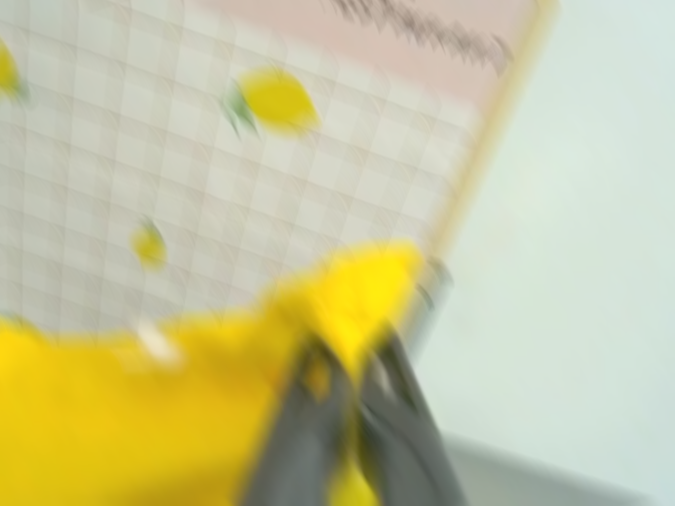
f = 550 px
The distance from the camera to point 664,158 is 0.656 meters.
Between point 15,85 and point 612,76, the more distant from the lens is point 612,76.
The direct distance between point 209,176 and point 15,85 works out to 0.205 meters.
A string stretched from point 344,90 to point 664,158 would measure 0.407 meters.
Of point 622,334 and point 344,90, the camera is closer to point 344,90.
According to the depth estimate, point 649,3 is 0.592 meters from the camera.
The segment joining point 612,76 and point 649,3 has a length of 0.078 meters.
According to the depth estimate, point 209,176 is 0.556 meters from the camera.
